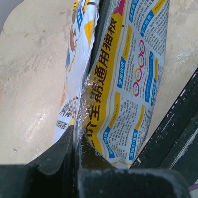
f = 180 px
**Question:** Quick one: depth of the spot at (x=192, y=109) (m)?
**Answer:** The camera sees the spot at (x=192, y=109) at a depth of 0.376 m.

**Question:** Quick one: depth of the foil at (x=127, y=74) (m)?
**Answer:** The camera sees the foil at (x=127, y=74) at a depth of 0.205 m.

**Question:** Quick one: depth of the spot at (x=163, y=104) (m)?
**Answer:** The camera sees the spot at (x=163, y=104) at a depth of 0.387 m.

